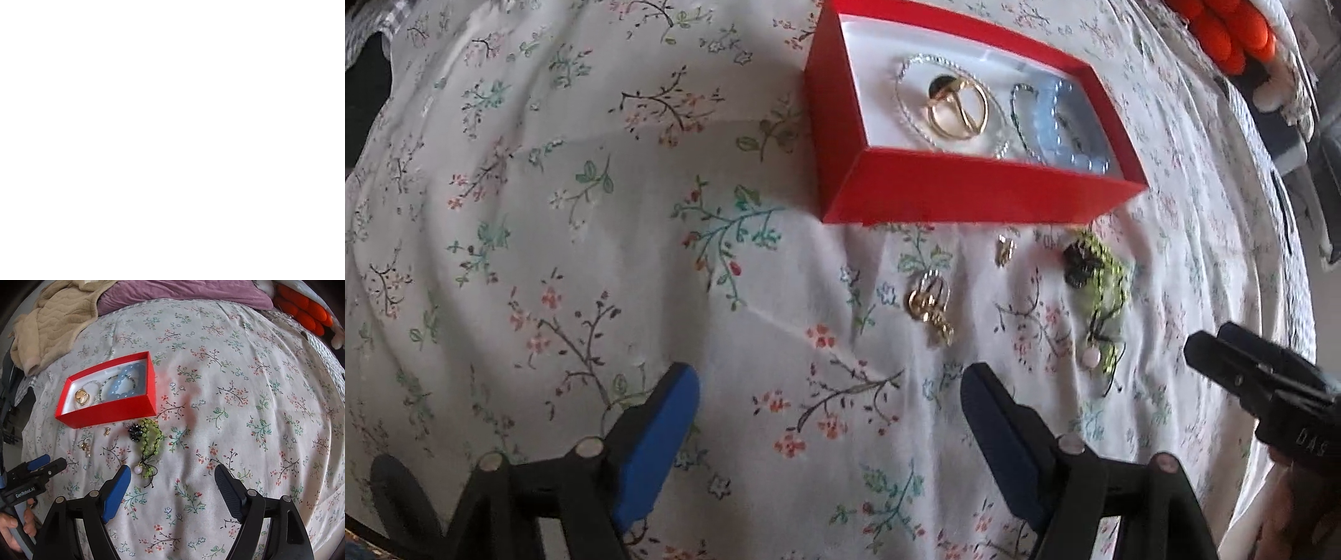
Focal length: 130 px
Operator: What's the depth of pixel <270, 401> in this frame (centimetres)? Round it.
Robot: 19
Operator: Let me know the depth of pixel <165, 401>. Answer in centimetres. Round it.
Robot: 21
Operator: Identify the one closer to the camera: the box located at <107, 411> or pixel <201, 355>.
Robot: box located at <107, 411>
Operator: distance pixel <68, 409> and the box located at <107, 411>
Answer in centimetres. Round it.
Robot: 10
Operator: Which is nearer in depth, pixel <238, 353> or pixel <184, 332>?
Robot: pixel <238, 353>
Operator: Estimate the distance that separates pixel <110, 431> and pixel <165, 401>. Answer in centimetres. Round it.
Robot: 10
